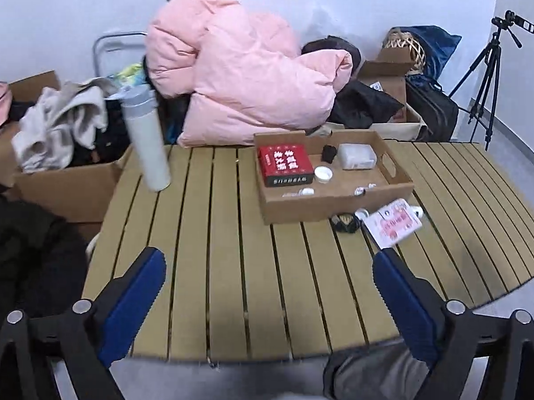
To fit around the red box, the fingers should spread 11.1cm.
Checking the tripod against the pink quilted coat, the one with less depth is the pink quilted coat.
